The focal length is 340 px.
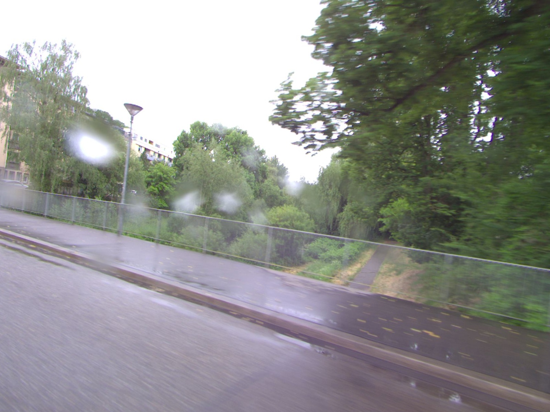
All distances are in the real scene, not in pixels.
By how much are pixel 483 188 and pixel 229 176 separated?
1630 inches

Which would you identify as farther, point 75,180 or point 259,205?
point 259,205

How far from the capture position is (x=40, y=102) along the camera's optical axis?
39.4 meters

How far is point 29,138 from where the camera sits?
117ft

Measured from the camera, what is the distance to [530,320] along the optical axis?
6703 millimetres

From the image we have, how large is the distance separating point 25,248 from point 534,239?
36.8ft

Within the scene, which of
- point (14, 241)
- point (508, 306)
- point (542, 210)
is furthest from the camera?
point (14, 241)

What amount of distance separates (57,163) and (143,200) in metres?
29.8

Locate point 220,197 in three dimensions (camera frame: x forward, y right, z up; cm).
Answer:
(5515, -890, 135)

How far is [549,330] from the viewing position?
5.54 metres

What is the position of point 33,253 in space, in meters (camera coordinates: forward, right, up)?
(7.34, -5.29, -1.00)

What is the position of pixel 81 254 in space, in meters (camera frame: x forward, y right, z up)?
(7.36, -4.24, -1.03)

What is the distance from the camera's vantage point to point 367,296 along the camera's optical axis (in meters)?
23.5

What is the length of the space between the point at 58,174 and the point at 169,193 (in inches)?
1214

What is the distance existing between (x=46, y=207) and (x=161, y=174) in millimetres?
55490

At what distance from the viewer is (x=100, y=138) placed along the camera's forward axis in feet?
163

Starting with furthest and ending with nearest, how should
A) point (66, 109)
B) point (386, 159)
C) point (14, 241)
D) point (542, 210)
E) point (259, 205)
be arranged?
point (259, 205), point (66, 109), point (386, 159), point (14, 241), point (542, 210)

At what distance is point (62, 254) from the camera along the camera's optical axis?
7.59 metres

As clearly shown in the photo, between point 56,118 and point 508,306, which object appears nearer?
point 508,306

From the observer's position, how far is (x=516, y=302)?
270 inches

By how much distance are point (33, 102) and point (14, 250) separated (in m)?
42.7

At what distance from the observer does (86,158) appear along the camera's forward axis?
43.7 metres
